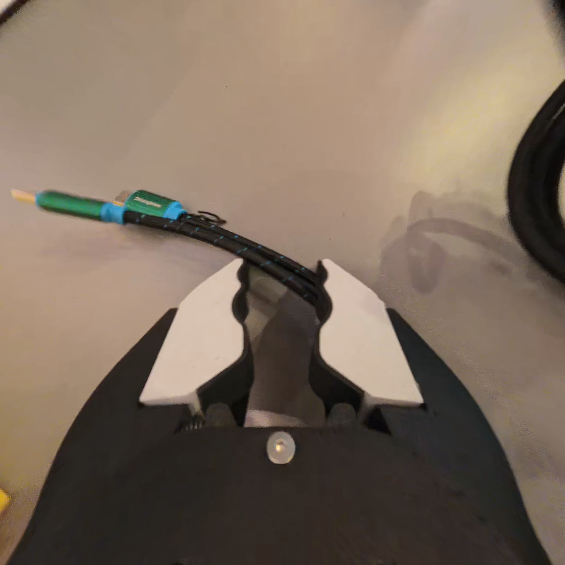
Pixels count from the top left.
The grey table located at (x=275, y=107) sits 15.2 centimeters from the camera.
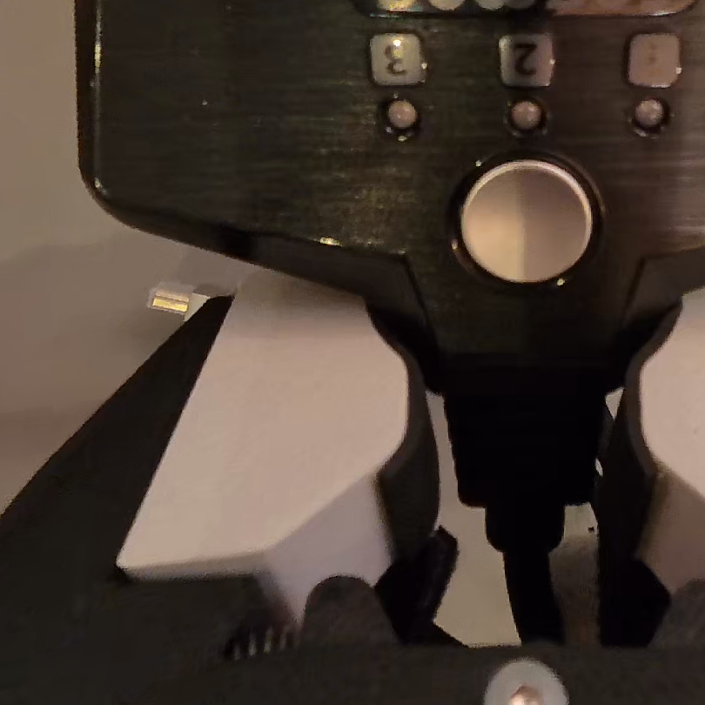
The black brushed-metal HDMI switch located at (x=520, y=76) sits 7.0 centimeters from the camera.
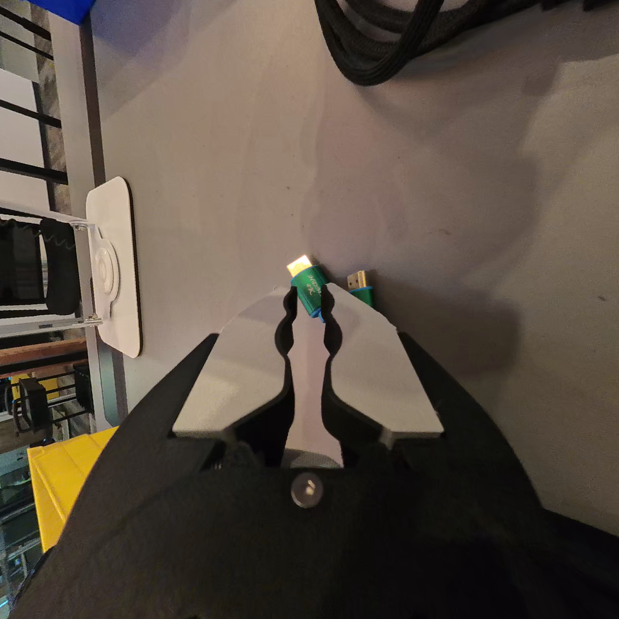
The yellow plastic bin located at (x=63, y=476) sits 25.1 centimeters from the camera.
